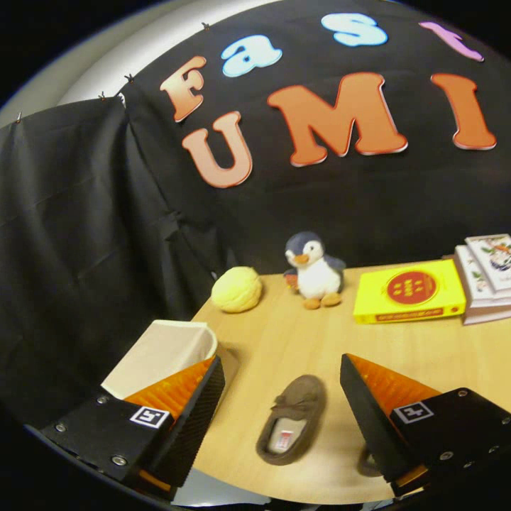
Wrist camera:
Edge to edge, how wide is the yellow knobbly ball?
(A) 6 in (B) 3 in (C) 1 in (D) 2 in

(A) 6 in

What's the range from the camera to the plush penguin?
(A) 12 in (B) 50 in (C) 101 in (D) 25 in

(D) 25 in

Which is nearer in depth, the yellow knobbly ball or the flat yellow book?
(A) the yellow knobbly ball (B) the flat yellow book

(B) the flat yellow book

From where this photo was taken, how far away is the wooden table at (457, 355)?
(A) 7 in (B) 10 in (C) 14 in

(C) 14 in

